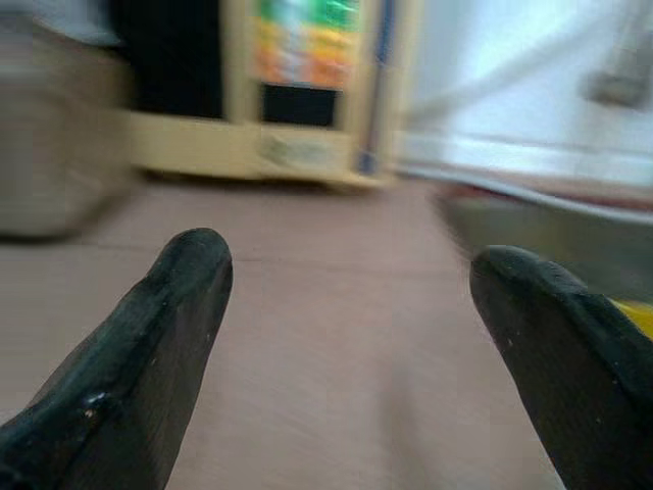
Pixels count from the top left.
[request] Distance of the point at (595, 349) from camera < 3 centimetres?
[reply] Nope.
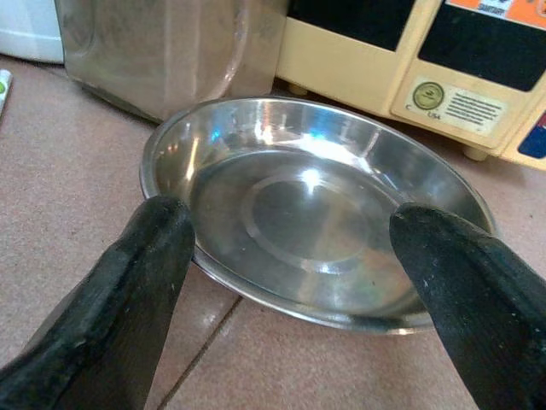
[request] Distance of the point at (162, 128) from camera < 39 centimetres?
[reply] Yep.
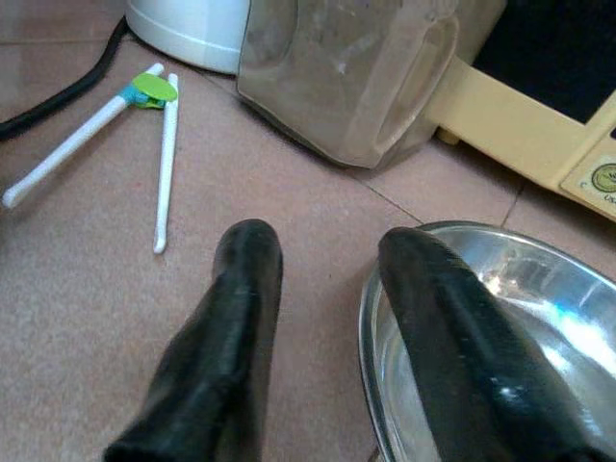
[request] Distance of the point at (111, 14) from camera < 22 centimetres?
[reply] Nope.
